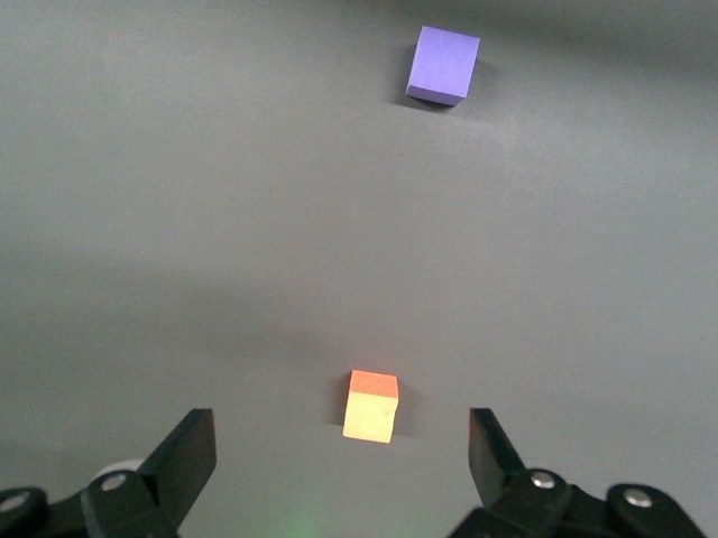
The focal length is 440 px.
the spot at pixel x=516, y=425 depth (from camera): 58.9 cm
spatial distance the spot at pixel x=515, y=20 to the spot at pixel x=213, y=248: 45.0 cm
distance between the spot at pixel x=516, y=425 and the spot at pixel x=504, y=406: 3.4 cm
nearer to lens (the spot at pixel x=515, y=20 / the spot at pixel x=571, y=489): the spot at pixel x=571, y=489
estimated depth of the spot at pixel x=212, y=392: 59.2 cm
